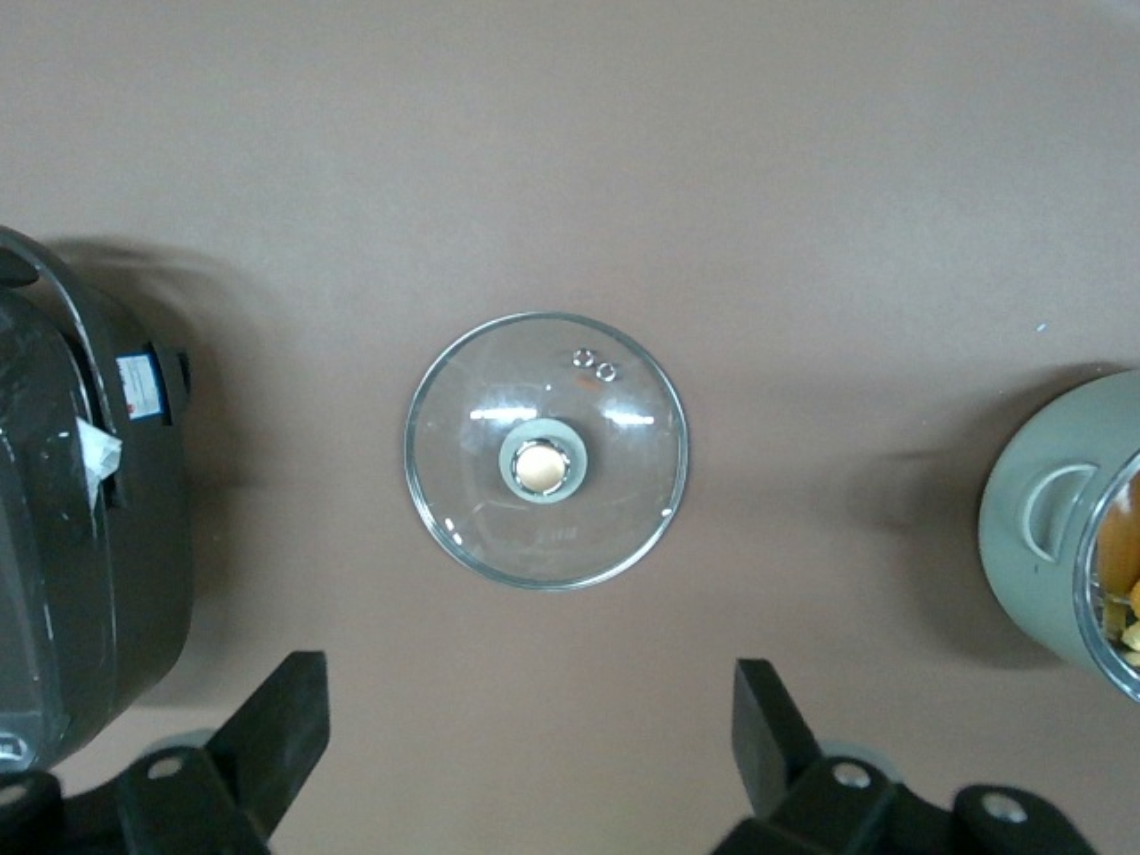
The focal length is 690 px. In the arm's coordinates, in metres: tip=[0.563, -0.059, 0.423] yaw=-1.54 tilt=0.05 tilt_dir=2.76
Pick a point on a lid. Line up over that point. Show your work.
Lid: at (545, 449)
Where the gripper would land: (573, 446)
Offset right in the image: about -0.020 m
Offset up in the image: about 0.001 m
Image right, in the arm's axes = (cos(yaw), sin(yaw)) = (cos(-1.54), sin(-1.54)) = (0.031, -1.000)
Image up, in the arm's axes = (-sin(yaw), cos(yaw)) = (1.000, 0.031)
Move = offset right * image right + offset up * image up = -0.020 * (0.031, -1.000) + 0.001 * (1.000, 0.031) = (0.000, 0.020) m
Goal = tip + move = (0.563, -0.059) + (0.000, 0.020) = (0.563, -0.039) m
Distance to move = sqrt(0.000^2 + 0.020^2) = 0.02000 m
Already lined up (within 0.02 m)? 0.02000 >= 0.02, so no
